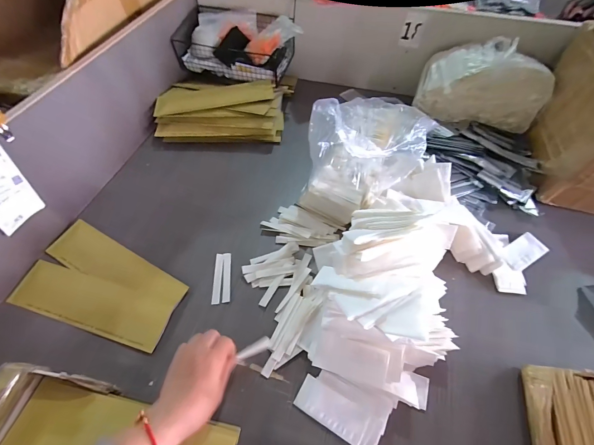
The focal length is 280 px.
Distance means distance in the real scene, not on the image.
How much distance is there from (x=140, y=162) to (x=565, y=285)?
2.838 ft

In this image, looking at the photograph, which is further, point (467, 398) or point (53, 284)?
point (53, 284)

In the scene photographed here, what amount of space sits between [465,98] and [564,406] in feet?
1.957

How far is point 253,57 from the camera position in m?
0.658

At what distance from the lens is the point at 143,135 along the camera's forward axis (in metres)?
0.661

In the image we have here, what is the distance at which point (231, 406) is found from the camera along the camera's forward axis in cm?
38.9

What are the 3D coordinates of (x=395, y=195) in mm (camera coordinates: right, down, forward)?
(175, -48, 517)

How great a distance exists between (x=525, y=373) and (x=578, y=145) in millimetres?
405

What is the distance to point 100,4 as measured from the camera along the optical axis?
0.542 m

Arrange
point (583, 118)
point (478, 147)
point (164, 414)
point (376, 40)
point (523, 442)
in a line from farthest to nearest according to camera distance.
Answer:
point (376, 40), point (478, 147), point (583, 118), point (523, 442), point (164, 414)

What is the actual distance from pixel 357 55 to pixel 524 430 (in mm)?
805

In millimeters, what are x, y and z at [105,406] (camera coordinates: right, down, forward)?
(-248, 237, 352)

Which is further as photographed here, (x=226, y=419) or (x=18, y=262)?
(x=18, y=262)

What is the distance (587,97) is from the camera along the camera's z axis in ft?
1.727

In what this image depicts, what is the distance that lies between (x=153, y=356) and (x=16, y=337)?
0.711 ft

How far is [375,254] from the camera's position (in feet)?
1.242

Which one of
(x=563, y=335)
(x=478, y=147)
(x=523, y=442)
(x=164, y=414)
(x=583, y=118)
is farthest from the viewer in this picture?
(x=478, y=147)

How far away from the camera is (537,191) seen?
1.996 feet

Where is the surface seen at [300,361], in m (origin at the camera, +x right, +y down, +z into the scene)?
(0.004, 0.203, 0.412)

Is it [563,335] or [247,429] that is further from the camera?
[563,335]

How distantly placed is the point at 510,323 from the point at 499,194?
275 millimetres

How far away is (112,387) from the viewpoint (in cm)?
37.1

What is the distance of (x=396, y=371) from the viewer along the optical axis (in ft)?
1.222
